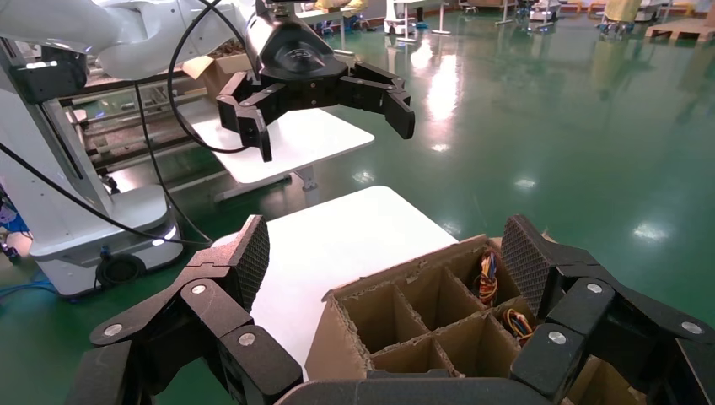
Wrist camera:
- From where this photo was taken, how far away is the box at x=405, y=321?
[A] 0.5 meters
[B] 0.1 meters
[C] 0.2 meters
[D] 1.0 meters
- [A] 0.5 meters
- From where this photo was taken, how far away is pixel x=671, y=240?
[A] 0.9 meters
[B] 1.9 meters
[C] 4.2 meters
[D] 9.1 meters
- [B] 1.9 meters
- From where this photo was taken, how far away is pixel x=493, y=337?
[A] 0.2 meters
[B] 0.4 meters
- [B] 0.4 meters
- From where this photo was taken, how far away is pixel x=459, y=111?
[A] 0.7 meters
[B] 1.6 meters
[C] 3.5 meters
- [C] 3.5 meters
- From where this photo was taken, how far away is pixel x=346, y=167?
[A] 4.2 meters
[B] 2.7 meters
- [B] 2.7 meters
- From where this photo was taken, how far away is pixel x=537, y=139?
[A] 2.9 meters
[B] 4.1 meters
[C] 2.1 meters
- [A] 2.9 meters
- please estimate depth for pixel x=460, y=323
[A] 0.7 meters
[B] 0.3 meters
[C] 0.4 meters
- [C] 0.4 meters
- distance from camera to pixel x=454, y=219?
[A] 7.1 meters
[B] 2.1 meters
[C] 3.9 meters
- [B] 2.1 meters
